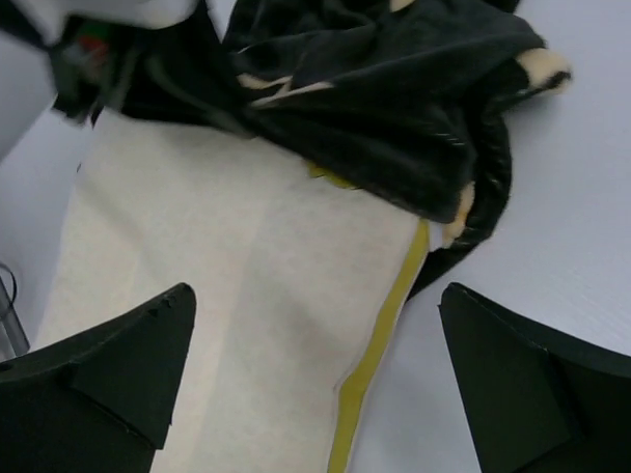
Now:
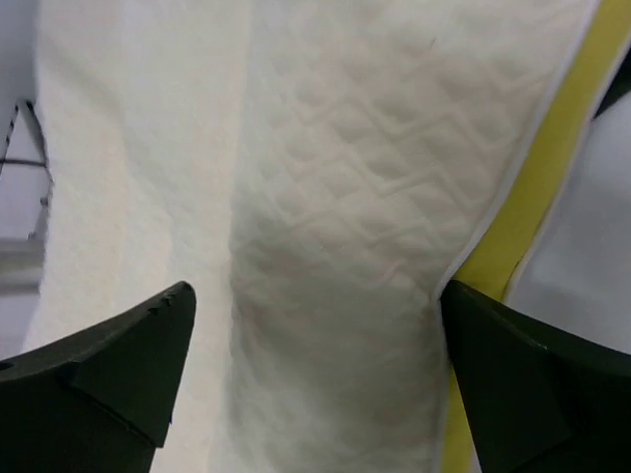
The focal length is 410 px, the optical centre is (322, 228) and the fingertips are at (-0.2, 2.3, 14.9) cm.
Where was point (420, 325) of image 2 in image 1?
[322, 408]
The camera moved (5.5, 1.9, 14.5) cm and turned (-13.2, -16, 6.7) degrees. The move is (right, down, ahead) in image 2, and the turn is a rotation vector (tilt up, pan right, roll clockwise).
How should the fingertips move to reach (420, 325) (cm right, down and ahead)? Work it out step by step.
In image 1: (322, 408)
Lens distortion: small
With the camera's turn undone = (322, 408) rotated by (13.2, 16, -6.7) degrees = (451, 301)
Shift in x = 451 − 420 = 31 px
Pixels from centre = 451 − 322 = 129 px
Depth = (focal length × move right − pixels from centre × move ahead) / shift = (410 × 5.5 − 129 × 14.5) / 31 = (2255 − 1870.5) / 31 = 384.5 / 31 = 12.4 cm
Right of the camera = (x − centre x) × depth / focal length = (420 − 322) × 12.4 / 410 = 3.0 cm
Down from the camera = (y − centre y) × depth / focal length = (325 − 228) × 12.4 / 410 = 2.9 cm
Offset = (right, down, depth) − fingertips = (3.0, 2.9, 12.4) − (-0.2, 2.3, 14.9) = (3.2, 0.6, -2.5) cm
If I closed now, would that point be between the fingertips? maybe
